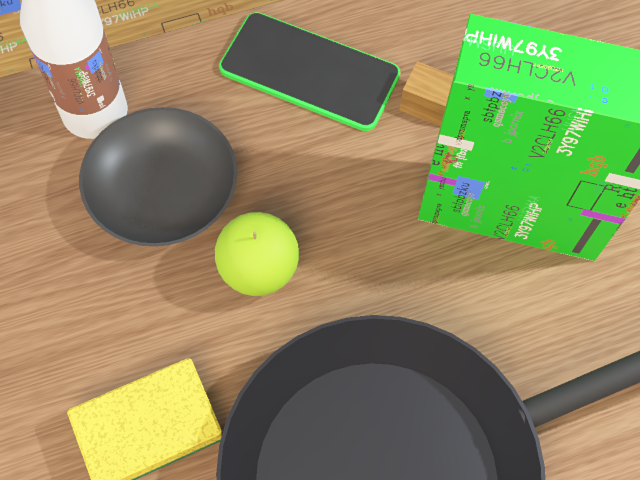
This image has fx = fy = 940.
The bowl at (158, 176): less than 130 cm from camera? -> yes
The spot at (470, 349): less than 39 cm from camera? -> no
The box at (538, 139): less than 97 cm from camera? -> yes
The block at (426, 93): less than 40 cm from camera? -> no
